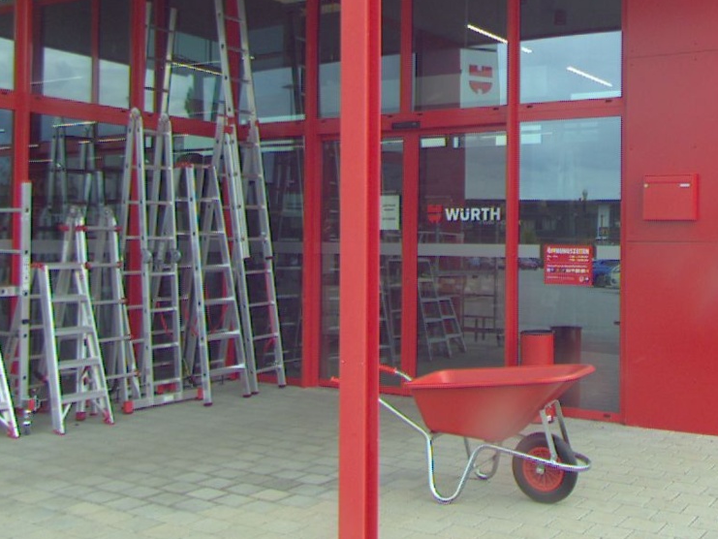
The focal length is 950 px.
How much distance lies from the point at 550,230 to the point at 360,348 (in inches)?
147

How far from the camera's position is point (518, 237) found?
25.9 ft

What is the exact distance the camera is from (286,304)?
35.2 feet

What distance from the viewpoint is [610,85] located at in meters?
7.05

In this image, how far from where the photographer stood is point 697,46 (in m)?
6.78

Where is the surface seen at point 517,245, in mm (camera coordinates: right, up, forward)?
(1293, 189, 7693)

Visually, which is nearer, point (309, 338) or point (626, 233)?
point (626, 233)

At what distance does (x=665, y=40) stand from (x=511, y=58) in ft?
4.22

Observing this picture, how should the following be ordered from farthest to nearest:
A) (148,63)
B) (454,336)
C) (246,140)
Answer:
(454,336) → (148,63) → (246,140)

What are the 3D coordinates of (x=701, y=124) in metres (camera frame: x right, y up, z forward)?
(2.49, 1.01, 6.78)

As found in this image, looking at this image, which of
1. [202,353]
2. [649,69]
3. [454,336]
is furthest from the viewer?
[454,336]

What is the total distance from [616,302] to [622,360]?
42 centimetres

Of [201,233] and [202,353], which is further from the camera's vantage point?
[201,233]

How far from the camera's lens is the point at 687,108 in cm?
684

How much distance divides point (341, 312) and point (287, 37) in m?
5.69

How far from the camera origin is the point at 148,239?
8363mm

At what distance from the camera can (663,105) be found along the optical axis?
273 inches

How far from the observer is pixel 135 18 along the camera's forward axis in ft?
27.6

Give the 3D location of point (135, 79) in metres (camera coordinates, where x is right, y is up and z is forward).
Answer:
(-1.96, 1.60, 8.36)

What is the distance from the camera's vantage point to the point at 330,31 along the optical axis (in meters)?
3.93

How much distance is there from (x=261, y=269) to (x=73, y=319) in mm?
2119

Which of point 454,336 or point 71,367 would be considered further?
point 454,336

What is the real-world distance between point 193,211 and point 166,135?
1171 mm
